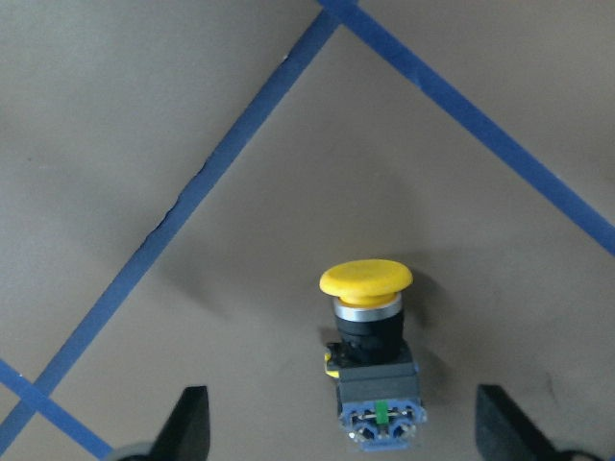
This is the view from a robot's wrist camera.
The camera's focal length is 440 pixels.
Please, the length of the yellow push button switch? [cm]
3.6 cm
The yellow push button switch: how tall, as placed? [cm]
3.4 cm
